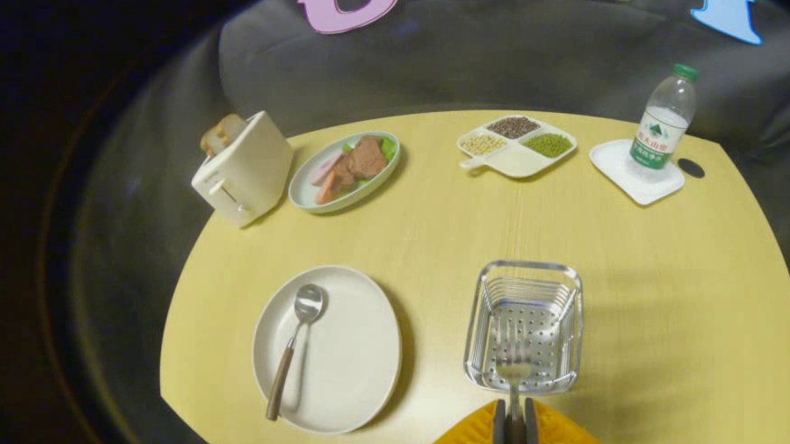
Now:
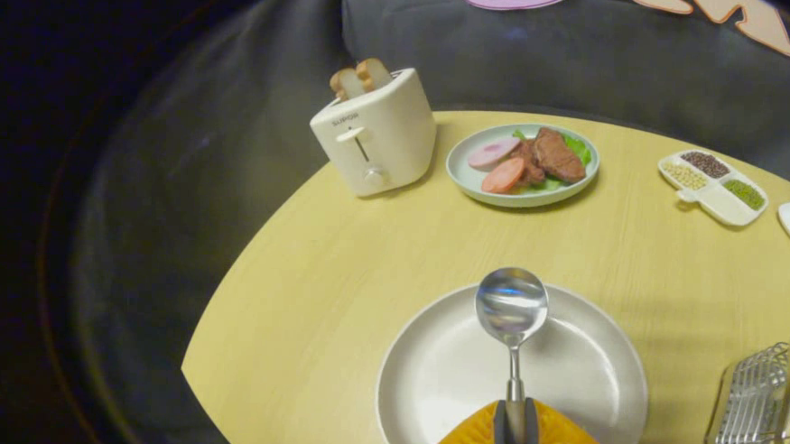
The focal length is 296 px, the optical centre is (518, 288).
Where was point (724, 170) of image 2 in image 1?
[532, 127]
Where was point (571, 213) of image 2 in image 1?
[375, 204]
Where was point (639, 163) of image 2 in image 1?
[446, 144]
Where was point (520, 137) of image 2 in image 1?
[345, 149]
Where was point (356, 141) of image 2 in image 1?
[223, 190]
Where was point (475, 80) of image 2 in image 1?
[324, 99]
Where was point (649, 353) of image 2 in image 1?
[424, 306]
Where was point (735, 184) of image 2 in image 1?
[540, 138]
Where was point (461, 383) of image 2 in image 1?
[303, 351]
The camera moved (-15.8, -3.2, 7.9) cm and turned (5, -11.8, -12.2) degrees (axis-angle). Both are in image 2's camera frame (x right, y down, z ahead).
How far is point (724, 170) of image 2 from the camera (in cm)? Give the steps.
Match in image 1: (532, 127)
Lens distortion: too large to triangulate
Depth ≈ 35.3 cm
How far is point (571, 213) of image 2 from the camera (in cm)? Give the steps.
Match in image 1: (375, 204)
Lens distortion: too large to triangulate
Depth ≈ 33.9 cm
